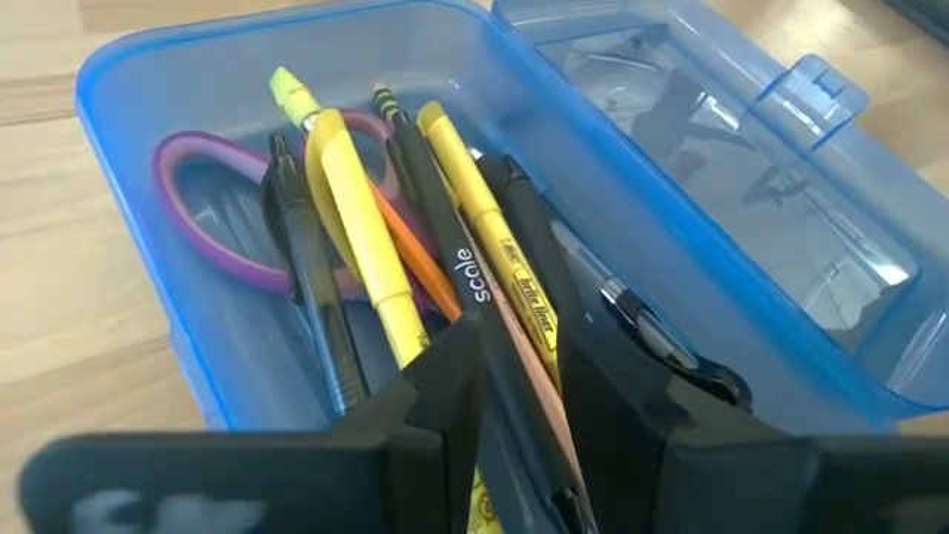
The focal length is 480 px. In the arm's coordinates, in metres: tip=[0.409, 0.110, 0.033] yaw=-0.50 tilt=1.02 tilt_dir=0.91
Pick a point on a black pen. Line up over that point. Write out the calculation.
Black pen: at (555, 484)
Spot straight below the gripper: (501, 375)
Offset right in the image ≈ 0.012 m
Offset up in the image ≈ -0.026 m
Image right, in the arm's axes = (cos(yaw), sin(yaw)) = (cos(-0.50), sin(-0.50)) = (0.878, -0.479)
Image up, in the arm's axes = (-sin(yaw), cos(yaw)) = (0.479, 0.878)
Move = offset right × image right + offset up × image up = 0.012 × (0.878, -0.479) + (-0.026) × (0.479, 0.878) = (-0.002, -0.029) m
Goal = tip + move = (0.409, 0.110) + (-0.002, -0.029) = (0.407, 0.081) m
Distance to move = √((-0.002)² + (-0.029)²) = 0.029 m
Lined up to begin with (within 0.02 m)? 0.029 ≥ 0.02, so no
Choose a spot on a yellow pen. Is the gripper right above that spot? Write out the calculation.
Yellow pen: at (479, 205)
Spot straight below the gripper: (501, 375)
Offset right in the image ≈ -0.004 m
Offset up in the image ≈ 0.059 m
Image right, in the arm's axes = (cos(yaw), sin(yaw)) = (cos(-0.50), sin(-0.50)) = (0.878, -0.479)
Image up, in the arm's axes = (-sin(yaw), cos(yaw)) = (0.479, 0.878)
Move = offset right × image right + offset up × image up = -0.004 × (0.878, -0.479) + 0.059 × (0.479, 0.878) = (0.025, 0.054) m
Goal = tip + move = (0.409, 0.110) + (0.025, 0.054) = (0.434, 0.164) m
Distance to move = √(0.025² + 0.054²) = 0.060 m
Lined up (within 0.02 m)? 0.060 ≥ 0.02, so no
